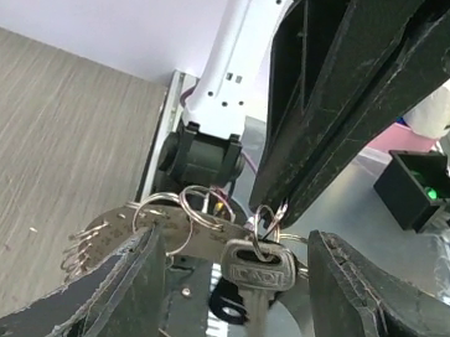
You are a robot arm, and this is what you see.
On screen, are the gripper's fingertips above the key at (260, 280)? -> Yes.
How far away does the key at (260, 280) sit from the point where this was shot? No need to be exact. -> Roughly 0.16 m.
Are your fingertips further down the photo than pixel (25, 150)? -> Yes.
